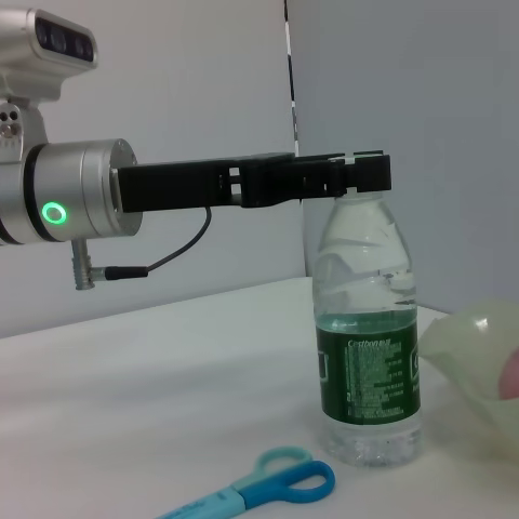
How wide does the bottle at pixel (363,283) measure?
It measures about 2.2 inches.
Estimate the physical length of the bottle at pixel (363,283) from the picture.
Maybe 6.1 inches.
